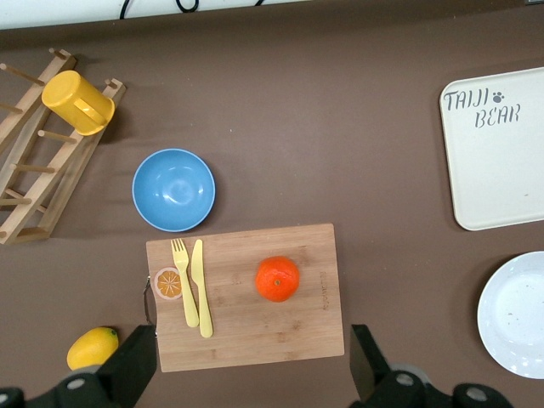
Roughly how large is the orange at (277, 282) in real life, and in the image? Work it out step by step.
Real span ≈ 7.2 cm
Edges: (277, 256), (277, 301)
Apparent span = 301 - 256 = 45 px
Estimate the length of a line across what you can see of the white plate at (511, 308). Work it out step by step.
Real span ≈ 19.8 cm
Edges: (510, 260), (510, 371)
Apparent span = 371 - 260 = 111 px
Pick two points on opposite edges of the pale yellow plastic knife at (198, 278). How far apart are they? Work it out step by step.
Real span ≈ 16.4 cm
Edges: (194, 244), (206, 336)
Apparent span = √((206 - 194)² + (336 - 244)²) = 93 px
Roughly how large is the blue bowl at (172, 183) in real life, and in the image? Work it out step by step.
Real span ≈ 13.6 cm
Edges: (173, 149), (173, 231)
Apparent span = 231 - 149 = 82 px
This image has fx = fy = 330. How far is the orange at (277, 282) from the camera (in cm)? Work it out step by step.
Distance = focal length · real span / apparent span = 330 · 7.2 / 45 = 52.8 cm
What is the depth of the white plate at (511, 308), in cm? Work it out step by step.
Distance = focal length · real span / apparent span = 330 · 19.8 / 111 = 58.9 cm
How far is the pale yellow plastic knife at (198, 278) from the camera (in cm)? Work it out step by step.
Distance = focal length · real span / apparent span = 330 · 16.4 / 93 = 58.2 cm
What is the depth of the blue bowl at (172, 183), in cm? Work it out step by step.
Distance = focal length · real span / apparent span = 330 · 13.6 / 82 = 54.7 cm
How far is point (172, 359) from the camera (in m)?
0.587
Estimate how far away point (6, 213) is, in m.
0.580
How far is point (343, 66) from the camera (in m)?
0.580
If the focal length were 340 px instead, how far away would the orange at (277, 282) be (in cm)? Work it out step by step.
Distance = focal length · real span / apparent span = 340 · 7.2 / 45 = 54.4 cm
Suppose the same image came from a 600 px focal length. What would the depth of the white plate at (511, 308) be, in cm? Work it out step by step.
Distance = focal length · real span / apparent span = 600 · 19.8 / 111 = 107.0 cm
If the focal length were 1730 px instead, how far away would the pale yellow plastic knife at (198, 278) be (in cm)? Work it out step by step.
Distance = focal length · real span / apparent span = 1730 · 16.4 / 93 = 305.1 cm
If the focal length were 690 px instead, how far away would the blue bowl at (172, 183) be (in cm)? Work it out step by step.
Distance = focal length · real span / apparent span = 690 · 13.6 / 82 = 114.4 cm
